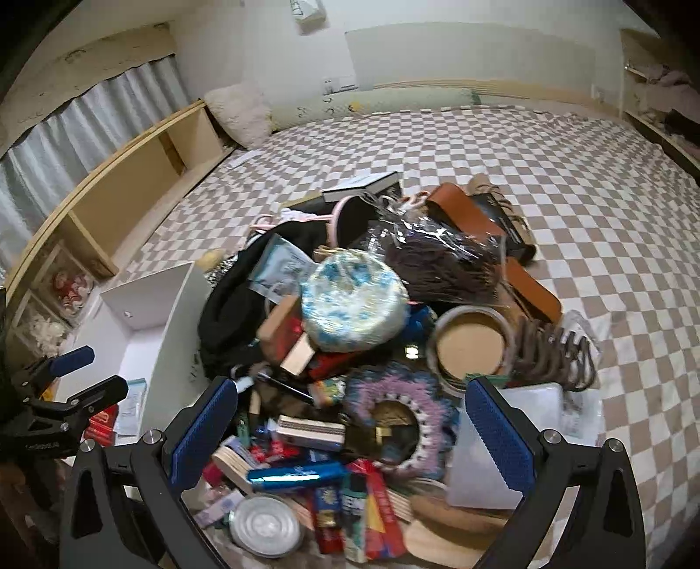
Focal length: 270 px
Can I get the width of the blue-flowered round pouch? Answer: roughly 0.091 meters
what depth is the blue-flowered round pouch at Answer: roughly 0.225 meters
Measure the straight-line distance from the blue-flowered round pouch at (354, 306) to the blue tube at (297, 474). Answer: roughly 0.147 meters
